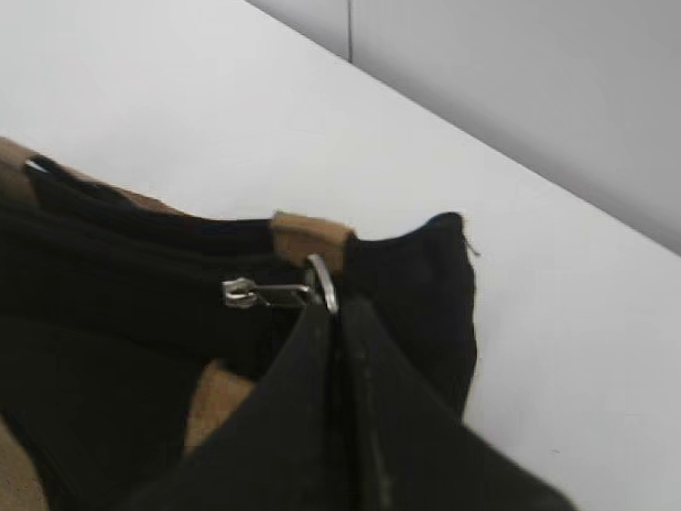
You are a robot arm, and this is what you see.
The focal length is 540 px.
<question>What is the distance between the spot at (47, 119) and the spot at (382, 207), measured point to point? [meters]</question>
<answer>0.311</answer>
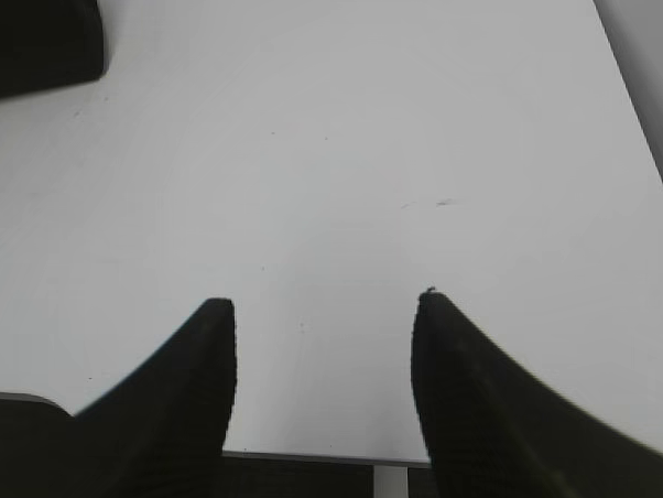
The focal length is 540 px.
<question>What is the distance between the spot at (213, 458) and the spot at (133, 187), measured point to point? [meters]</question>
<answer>0.259</answer>
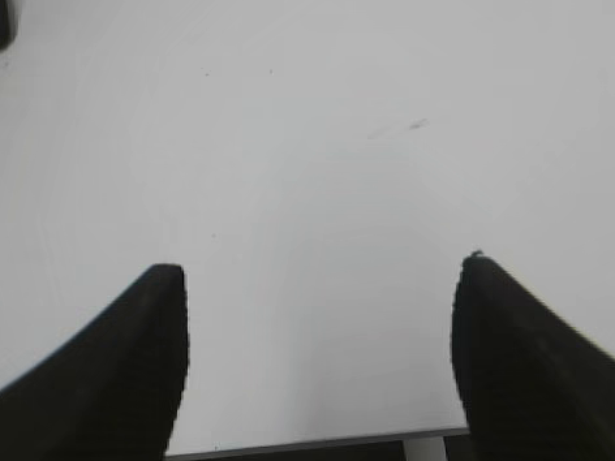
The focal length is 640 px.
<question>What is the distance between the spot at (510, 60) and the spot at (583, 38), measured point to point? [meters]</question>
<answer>0.044</answer>
